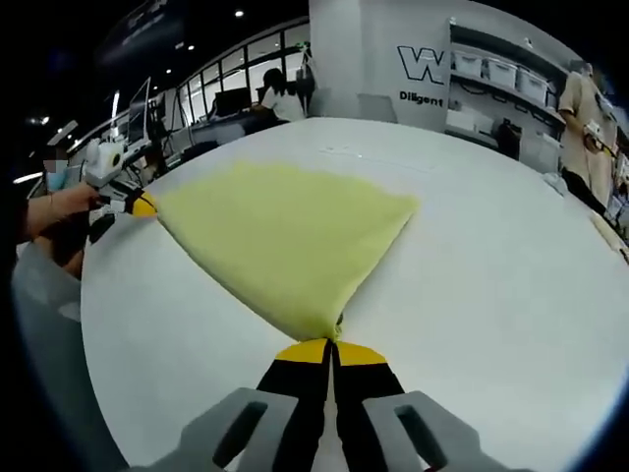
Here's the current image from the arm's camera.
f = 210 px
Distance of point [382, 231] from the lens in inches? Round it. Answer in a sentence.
Its depth is about 8 inches.
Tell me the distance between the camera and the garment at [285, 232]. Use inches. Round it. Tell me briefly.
Somewhere near 8 inches.
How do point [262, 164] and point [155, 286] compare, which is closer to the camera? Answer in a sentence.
Pretty sure it's point [155, 286].
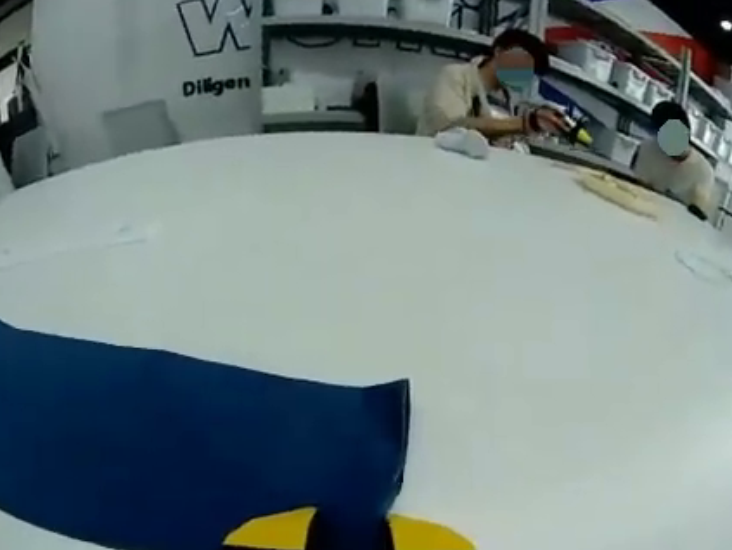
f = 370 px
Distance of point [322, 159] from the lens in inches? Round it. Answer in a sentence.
Its depth is about 22 inches.
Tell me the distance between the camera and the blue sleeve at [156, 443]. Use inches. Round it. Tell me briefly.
Somewhere near 5 inches.
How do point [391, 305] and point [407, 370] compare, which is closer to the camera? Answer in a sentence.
Pretty sure it's point [407, 370].
